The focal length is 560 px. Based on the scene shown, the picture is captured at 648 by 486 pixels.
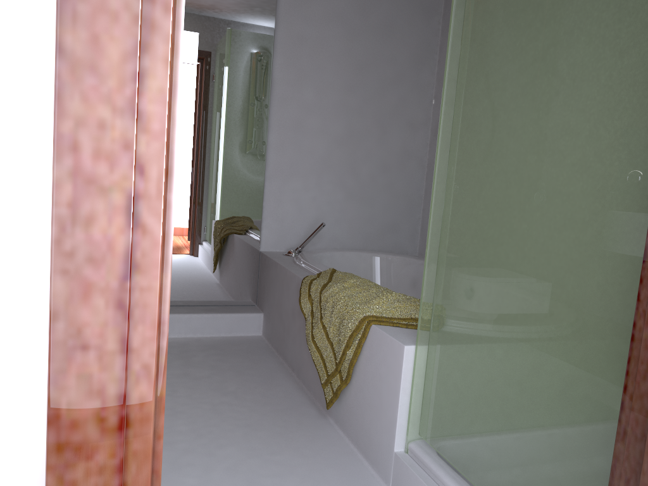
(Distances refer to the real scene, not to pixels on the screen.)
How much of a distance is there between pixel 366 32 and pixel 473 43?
1.98 m

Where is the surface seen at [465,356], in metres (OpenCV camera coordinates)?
(0.37, 0.29, 1.45)

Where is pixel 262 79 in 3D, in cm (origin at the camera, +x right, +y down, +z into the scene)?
(-34, -91, 311)

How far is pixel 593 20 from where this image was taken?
43.1 inches

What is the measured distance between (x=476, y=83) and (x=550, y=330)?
66 centimetres

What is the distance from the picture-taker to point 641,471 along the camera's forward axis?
819mm

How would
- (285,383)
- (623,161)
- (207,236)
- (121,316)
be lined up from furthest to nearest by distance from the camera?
(207,236), (285,383), (623,161), (121,316)

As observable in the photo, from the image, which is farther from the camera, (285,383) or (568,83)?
(285,383)

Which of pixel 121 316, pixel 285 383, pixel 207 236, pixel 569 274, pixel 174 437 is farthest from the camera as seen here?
pixel 207 236

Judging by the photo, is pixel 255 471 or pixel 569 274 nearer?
pixel 569 274

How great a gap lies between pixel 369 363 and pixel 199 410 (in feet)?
2.37

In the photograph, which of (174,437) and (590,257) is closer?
(590,257)

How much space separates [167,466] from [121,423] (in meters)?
1.41

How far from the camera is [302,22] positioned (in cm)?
317

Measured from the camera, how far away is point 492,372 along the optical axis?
1347 mm

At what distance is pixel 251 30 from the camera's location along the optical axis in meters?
3.05

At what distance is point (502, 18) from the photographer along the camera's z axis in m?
1.36

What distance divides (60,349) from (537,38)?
1182 mm

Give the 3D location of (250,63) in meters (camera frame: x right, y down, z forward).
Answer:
(-0.40, -0.98, 3.08)

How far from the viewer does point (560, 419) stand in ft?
3.74

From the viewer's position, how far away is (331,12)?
322cm

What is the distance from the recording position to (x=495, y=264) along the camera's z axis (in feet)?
4.43

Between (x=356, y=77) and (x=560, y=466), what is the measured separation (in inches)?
104
